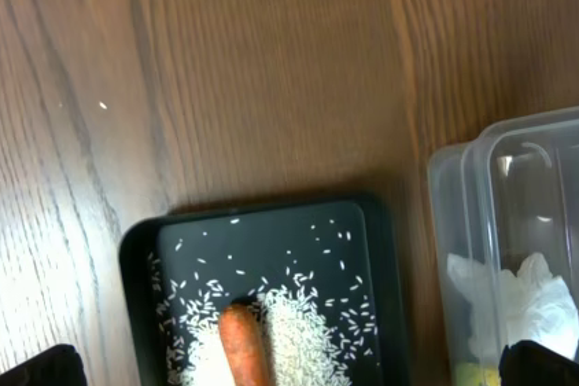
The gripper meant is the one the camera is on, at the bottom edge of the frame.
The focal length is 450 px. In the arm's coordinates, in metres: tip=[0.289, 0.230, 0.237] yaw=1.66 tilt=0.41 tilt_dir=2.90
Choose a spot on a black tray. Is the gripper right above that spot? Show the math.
Black tray: at (239, 238)
Going straight down, the gripper lands at: (243, 232)
Error right in the image ~ -0.003 m
Error up in the image ~ -0.005 m
Image right, in the arm's axes = (cos(yaw), sin(yaw)) = (cos(1.66), sin(1.66)) = (-0.089, 0.996)
Image up, in the arm's axes = (-sin(yaw), cos(yaw)) = (-0.996, -0.089)
Move = error right * image right + error up * image up = -0.003 * (-0.089, 0.996) + (-0.005) * (-0.996, -0.089) = (0.005, -0.003) m
Target = tip + move = (0.289, 0.230) + (0.005, -0.003) = (0.294, 0.227) m
Distance to move = sqrt(0.005**2 + (-0.003)**2) = 0.006 m
Lined up (within 0.02 m)? 0.006 < 0.02, so yes
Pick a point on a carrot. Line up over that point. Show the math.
Carrot: at (239, 330)
Going straight down, the gripper lands at: (243, 232)
Error right in the image ~ -0.004 m
Error up in the image ~ -0.068 m
Image right, in the arm's axes = (cos(yaw), sin(yaw)) = (cos(1.66), sin(1.66)) = (-0.089, 0.996)
Image up, in the arm's axes = (-sin(yaw), cos(yaw)) = (-0.996, -0.089)
Move = error right * image right + error up * image up = -0.004 * (-0.089, 0.996) + (-0.068) * (-0.996, -0.089) = (0.068, 0.002) m
Target = tip + move = (0.289, 0.230) + (0.068, 0.002) = (0.357, 0.232) m
Distance to move = sqrt(0.068**2 + 0.002**2) = 0.068 m
Already lined up (within 0.02 m)? 0.068 >= 0.02, so no
